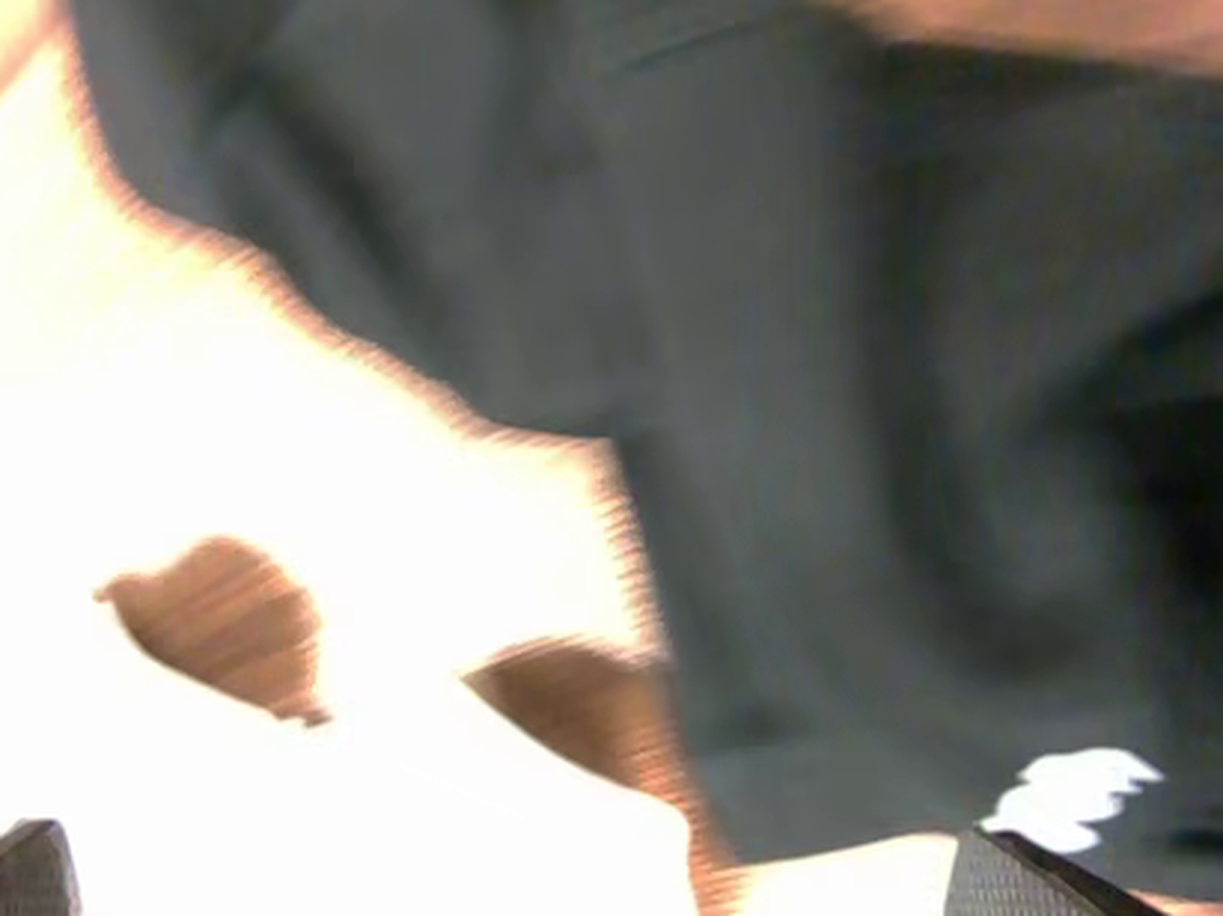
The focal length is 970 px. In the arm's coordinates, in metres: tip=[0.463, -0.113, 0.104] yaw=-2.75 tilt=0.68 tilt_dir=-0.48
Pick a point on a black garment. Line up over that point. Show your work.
Black garment: at (1010, 328)
Spot straight below the gripper: (771, 740)
Offset right in the image ≈ 0.042 m
Offset up in the image ≈ 0.060 m
Image right, in the arm's axes = (cos(yaw), sin(yaw)) = (cos(-2.75), sin(-2.75)) = (-0.924, -0.382)
Image up, in the arm's axes = (-sin(yaw), cos(yaw)) = (0.382, -0.924)
Move = offset right · image right + offset up · image up = 0.042 · (-0.924, -0.382) + 0.060 · (0.382, -0.924) = (-0.016, -0.071) m
Target = tip + move = (0.463, -0.113) + (-0.016, -0.071) = (0.447, -0.184) m
Length of the move = √((-0.016)² + (-0.071)²) = 0.073 m
Lined up before the move (within 0.02 m)? 0.073 ≥ 0.02, so no
